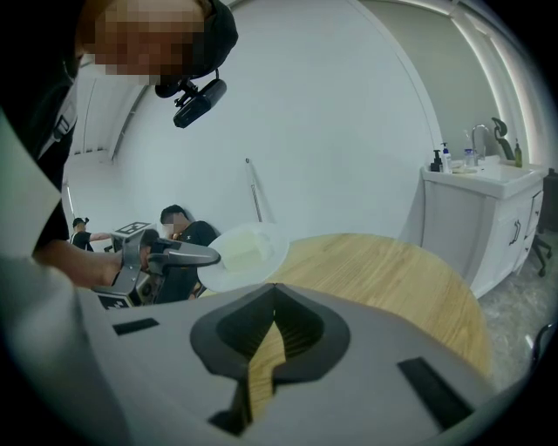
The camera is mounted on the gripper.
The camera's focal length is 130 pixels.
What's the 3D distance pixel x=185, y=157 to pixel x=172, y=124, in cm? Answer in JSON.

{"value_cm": 41.2}

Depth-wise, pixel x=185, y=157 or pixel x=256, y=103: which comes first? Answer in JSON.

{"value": "pixel x=256, y=103"}

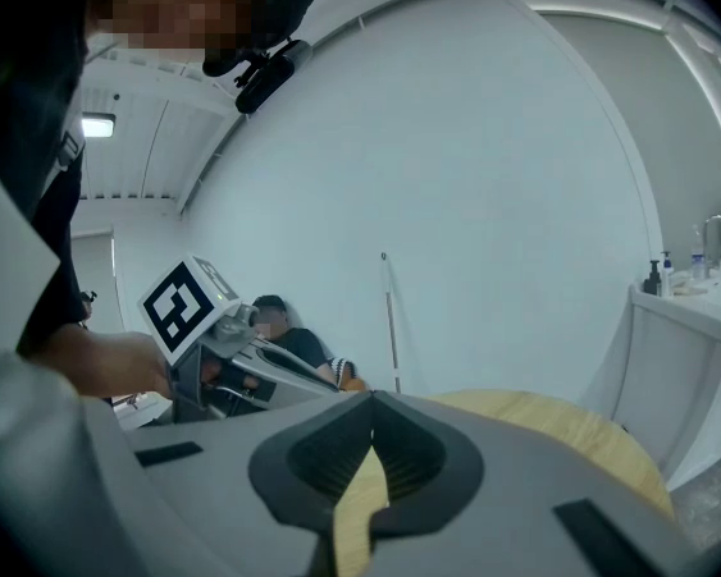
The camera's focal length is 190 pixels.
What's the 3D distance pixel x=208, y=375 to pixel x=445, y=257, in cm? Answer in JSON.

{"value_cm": 76.3}

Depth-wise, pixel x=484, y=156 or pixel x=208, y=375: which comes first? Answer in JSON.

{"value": "pixel x=208, y=375"}

